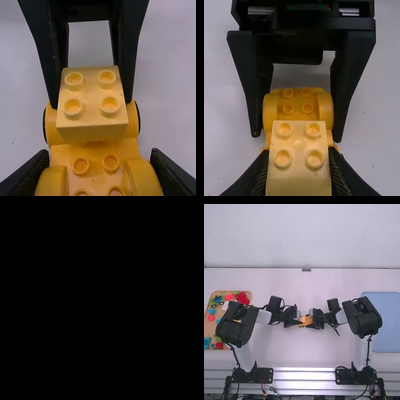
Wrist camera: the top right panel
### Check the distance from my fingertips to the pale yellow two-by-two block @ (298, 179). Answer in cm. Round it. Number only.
2

